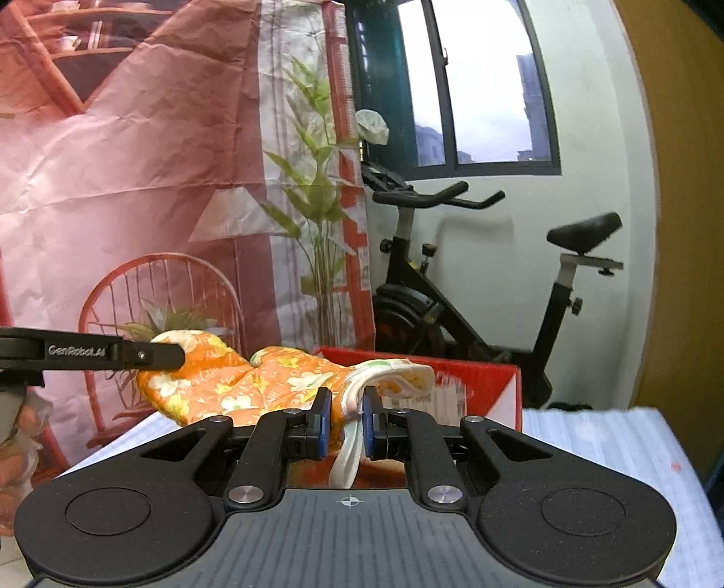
the red box located at <474, 388> farther than point <158, 551> by	403 millimeters
the table located at <610, 448> z distance from camera	369 millimeters
the red box located at <474, 388> / the table located at <610, 448> distance	257 millimeters
distance camera to the printed pink backdrop located at <113, 158>	511 millimeters
point <458, 56> depth	1167 millimeters
